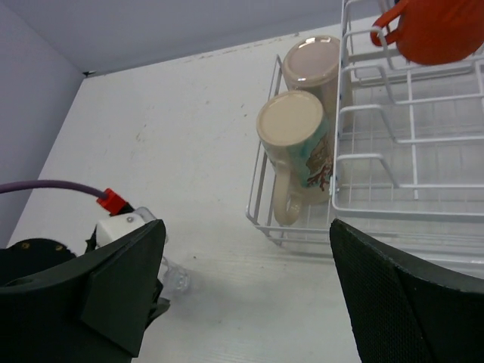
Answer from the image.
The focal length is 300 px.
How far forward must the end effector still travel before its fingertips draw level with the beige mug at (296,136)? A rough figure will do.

Something like 15 cm.

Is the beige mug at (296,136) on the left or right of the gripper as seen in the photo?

The answer is right.

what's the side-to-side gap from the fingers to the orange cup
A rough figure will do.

Close to 14 cm right.

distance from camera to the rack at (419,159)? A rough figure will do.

The depth is 43 cm.

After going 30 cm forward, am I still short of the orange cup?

nope

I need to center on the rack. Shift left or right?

The rack? right.

